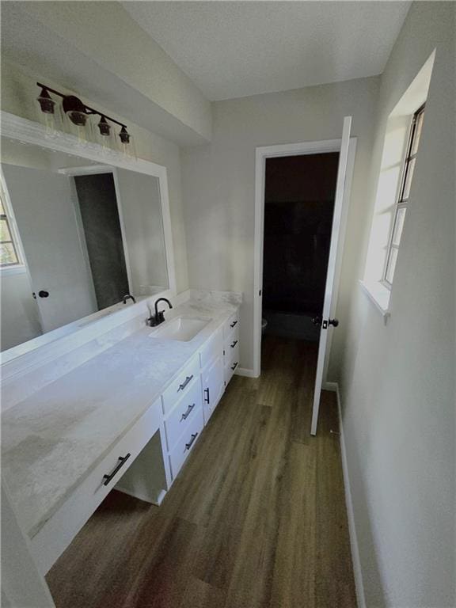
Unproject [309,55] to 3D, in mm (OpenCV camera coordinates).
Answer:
(486, -1492, 1446)

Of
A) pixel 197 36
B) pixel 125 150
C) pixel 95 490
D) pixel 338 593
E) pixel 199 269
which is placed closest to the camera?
pixel 95 490

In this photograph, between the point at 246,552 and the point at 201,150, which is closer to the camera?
the point at 246,552

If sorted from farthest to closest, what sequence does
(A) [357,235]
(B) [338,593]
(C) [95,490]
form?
(A) [357,235]
(B) [338,593]
(C) [95,490]

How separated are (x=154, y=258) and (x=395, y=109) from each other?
183 centimetres

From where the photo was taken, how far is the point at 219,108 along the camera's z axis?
197cm

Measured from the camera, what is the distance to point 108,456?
897 mm

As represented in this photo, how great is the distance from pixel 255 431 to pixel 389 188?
6.51ft

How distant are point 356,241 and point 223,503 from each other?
6.75ft

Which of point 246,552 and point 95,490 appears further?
point 246,552

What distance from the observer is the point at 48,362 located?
1.21 metres

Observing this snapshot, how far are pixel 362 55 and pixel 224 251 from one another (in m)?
1.56

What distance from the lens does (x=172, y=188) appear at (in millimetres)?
2129

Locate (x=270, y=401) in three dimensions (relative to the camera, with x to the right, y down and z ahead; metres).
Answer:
(0.40, 0.91, 2.25)

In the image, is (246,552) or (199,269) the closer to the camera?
(246,552)

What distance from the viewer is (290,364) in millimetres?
2836

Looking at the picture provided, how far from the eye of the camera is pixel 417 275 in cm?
89

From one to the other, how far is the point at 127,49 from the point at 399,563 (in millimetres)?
2317

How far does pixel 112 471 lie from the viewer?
3.05 feet

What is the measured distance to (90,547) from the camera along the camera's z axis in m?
1.24

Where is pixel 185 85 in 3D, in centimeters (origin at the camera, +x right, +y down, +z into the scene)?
(-28, -146, 161)

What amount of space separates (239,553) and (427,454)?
3.61 ft

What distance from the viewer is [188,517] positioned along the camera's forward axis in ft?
4.46
